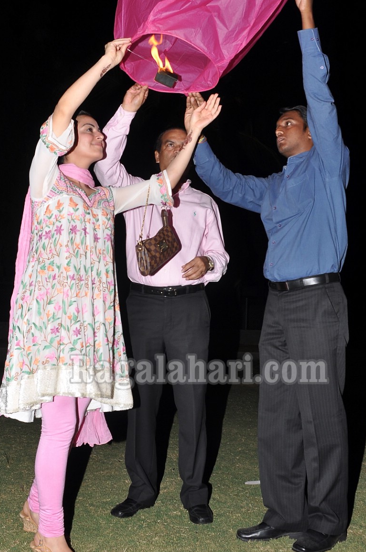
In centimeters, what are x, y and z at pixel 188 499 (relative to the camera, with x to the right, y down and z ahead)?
(3, 116, 315)

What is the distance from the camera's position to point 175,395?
3.30 m

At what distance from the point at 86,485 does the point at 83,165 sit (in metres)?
1.89

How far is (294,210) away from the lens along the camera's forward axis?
3.00 m

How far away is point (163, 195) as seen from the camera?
2838 mm

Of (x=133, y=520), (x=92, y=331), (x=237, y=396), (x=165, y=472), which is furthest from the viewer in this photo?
(x=237, y=396)

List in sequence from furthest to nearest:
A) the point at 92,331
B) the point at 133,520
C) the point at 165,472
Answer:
the point at 165,472
the point at 133,520
the point at 92,331

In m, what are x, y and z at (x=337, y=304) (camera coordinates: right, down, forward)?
(0.73, 0.13, 2.86)

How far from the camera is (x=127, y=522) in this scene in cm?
300

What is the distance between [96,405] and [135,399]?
68 centimetres

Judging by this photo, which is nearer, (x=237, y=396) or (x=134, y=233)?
(x=134, y=233)

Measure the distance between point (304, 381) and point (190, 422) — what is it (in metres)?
0.72

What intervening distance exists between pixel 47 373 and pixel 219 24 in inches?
64.6

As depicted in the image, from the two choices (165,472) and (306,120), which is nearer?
(306,120)

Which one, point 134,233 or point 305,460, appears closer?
point 305,460

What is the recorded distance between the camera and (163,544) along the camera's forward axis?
2.75 metres

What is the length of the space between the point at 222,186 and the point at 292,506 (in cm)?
169

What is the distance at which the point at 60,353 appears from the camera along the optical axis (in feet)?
8.17

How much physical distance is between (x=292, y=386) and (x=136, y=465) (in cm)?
96

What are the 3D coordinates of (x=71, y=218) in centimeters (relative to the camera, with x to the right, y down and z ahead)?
(-47, -24, 255)

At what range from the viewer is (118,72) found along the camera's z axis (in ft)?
33.7

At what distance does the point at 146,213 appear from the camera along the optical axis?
3.42 m

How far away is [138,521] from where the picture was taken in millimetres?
3021
